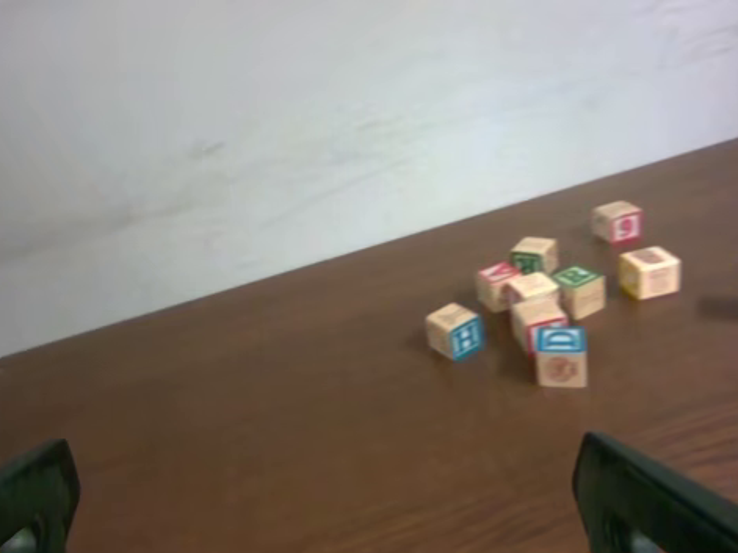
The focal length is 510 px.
Where along the depth axis is the green-faced cube at (583, 282), counting from the camera?
A. 1.426 m
B. 0.403 m
C. 0.758 m
D. 0.214 m
B. 0.403 m
Along the gripper's forward direction, how far do the fingertips have left to the yellow-faced cube at (649, 265)?
A. 0.294 m
B. 0.199 m
A. 0.294 m
Where does the yellow-faced cube at (649, 265) sit laterally compared with the fingertips?
A. 0.253 m left
B. 0.253 m right
B. 0.253 m right
